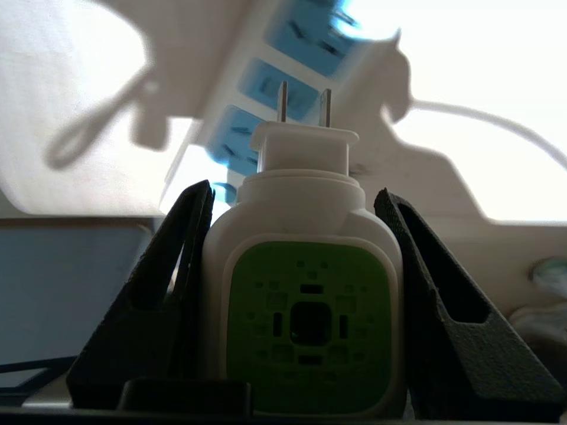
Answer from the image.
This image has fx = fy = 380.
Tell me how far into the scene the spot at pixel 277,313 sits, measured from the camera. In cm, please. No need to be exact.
8 cm
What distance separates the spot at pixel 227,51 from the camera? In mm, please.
197 mm
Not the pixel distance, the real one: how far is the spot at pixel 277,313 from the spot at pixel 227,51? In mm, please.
161 mm
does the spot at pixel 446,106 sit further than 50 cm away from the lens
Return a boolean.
false
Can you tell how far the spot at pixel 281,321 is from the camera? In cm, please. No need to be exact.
8 cm
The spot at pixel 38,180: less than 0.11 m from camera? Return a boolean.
false
